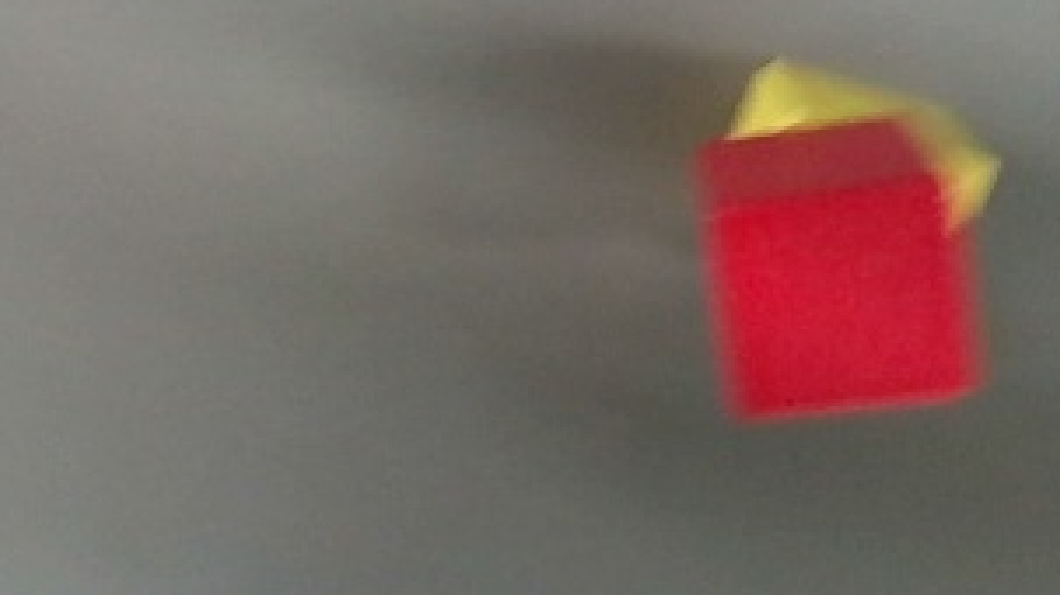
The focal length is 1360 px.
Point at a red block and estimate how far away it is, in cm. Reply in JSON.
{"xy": [837, 257], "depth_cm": 28.1}
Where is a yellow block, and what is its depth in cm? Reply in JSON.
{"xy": [792, 96], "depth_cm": 35.0}
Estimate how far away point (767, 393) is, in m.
0.294
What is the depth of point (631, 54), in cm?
36.6
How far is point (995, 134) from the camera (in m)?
0.356
